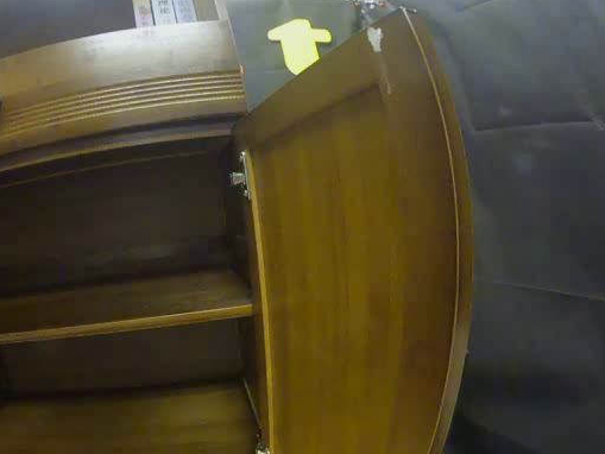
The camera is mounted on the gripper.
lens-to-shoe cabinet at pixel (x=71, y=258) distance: 589 mm
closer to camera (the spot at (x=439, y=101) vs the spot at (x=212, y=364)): The spot at (x=439, y=101)
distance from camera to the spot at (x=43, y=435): 424 mm
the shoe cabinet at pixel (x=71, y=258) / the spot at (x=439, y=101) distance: 653 mm
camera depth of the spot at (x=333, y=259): 248 mm
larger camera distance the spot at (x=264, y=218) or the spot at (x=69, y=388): The spot at (x=69, y=388)
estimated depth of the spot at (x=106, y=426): 480 mm
